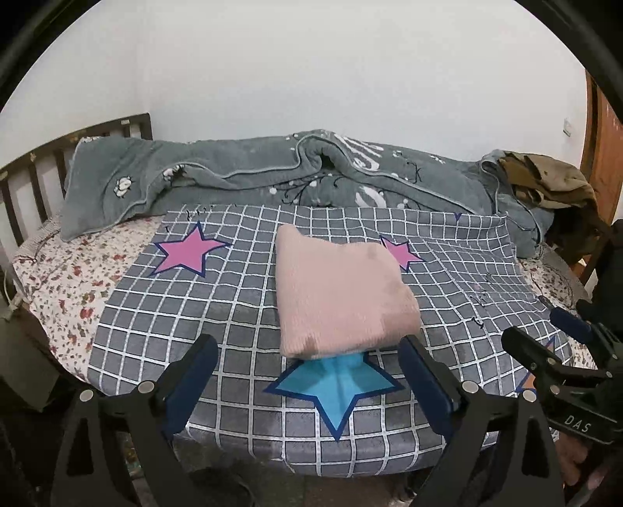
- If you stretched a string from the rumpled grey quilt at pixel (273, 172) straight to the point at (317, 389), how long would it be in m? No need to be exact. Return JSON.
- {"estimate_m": 0.55}
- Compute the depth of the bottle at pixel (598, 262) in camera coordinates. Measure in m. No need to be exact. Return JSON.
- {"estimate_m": null}
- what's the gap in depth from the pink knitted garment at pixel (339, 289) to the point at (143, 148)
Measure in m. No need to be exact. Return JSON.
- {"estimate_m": 0.29}
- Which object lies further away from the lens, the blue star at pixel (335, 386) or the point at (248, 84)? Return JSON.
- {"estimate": "point at (248, 84)"}
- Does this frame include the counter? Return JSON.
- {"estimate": false}
